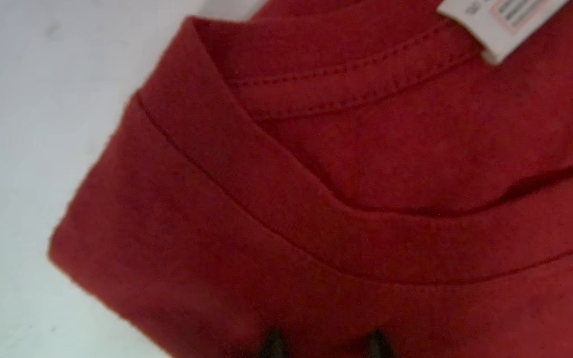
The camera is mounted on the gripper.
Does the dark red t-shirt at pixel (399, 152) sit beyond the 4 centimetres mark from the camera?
yes
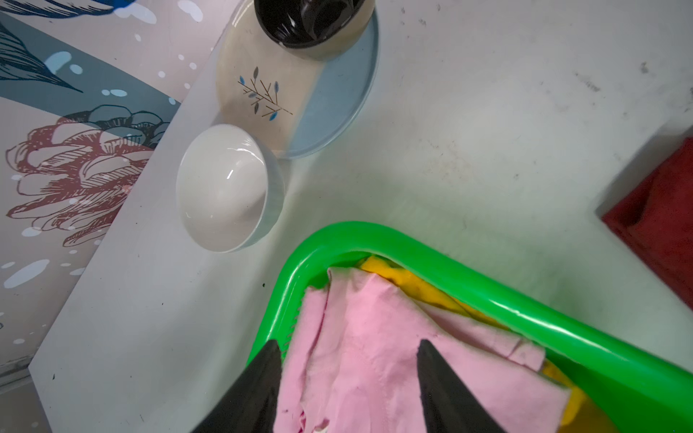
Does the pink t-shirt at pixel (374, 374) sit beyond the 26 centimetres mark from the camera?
no
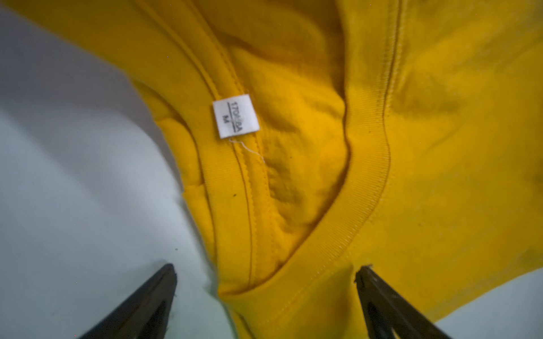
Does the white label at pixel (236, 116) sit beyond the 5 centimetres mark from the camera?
yes
